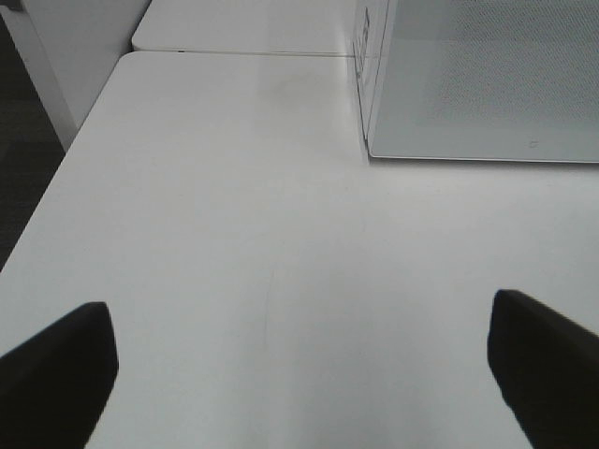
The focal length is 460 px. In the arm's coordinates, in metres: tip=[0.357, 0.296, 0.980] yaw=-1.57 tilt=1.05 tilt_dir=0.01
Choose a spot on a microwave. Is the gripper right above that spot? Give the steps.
Microwave: pixel (477, 79)
Spot straight below the gripper: below the picture
Offset right in the picture ≈ 0.175 m
Offset up in the picture ≈ 0.325 m
Picture right, in the arm's axes = (cos(yaw), sin(yaw)) = (cos(-1.57), sin(-1.57)) = (0.001, -1.000)
Picture up, in the arm's axes = (-sin(yaw), cos(yaw)) = (1.000, 0.001)
Move = offset right · picture right + offset up · picture up = 0.175 · (0.001, -1.000) + 0.325 · (1.000, 0.001) = (0.325, -0.175) m
Goal = tip + move = (0.357, 0.296) + (0.325, -0.175) = (0.682, 0.121) m
Length of the move = √(0.325² + (-0.175)²) = 0.369 m
Lined up (within 0.02 m)? 0.369 ≥ 0.02, so no
